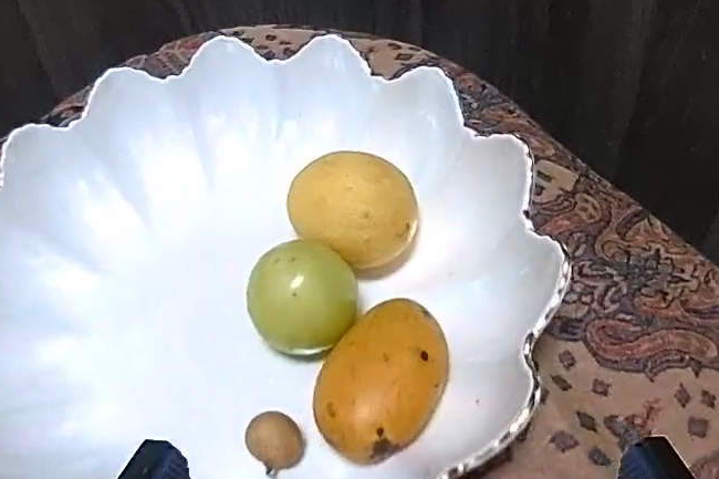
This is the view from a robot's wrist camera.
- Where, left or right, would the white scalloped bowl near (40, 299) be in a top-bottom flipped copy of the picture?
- Left
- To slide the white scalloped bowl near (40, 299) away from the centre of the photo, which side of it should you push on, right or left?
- Right
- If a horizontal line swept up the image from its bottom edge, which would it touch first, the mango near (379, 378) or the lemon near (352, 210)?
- The mango
